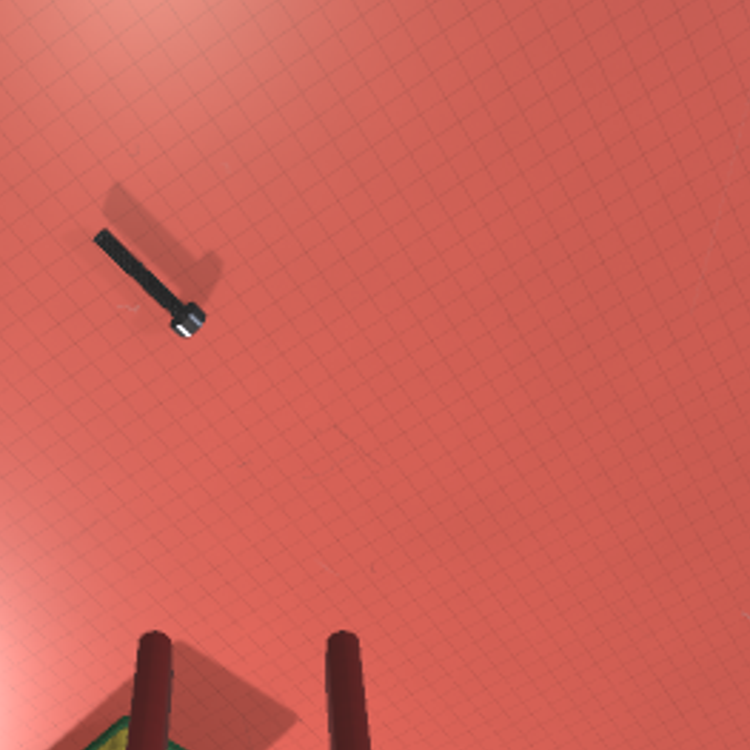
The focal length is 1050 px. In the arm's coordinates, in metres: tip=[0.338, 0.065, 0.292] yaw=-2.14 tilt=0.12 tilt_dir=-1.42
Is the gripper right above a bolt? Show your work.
Bolt: at (166, 300)
Going straight down, the gripper lands at: (186, 142)
Error right in the picture ≈ -0.007 m
Error up in the picture ≈ -0.048 m
Picture right, in the arm's axes = (cos(yaw), sin(yaw)) = (cos(-2.14), sin(-2.14)) = (-0.539, -0.842)
Picture up, in the arm's axes = (-sin(yaw), cos(yaw)) = (0.842, -0.539)
Move = error right × picture right + error up × picture up = -0.007 × (-0.539, -0.842) + (-0.048) × (0.842, -0.539) = (-0.037, 0.032) m
Goal = tip + move = (0.338, 0.065) + (-0.037, 0.032) = (0.301, 0.097) m
Distance to move = √((-0.037)² + 0.032²) = 0.049 m
Lined up (within 0.02 m)? 0.049 ≥ 0.02, so no
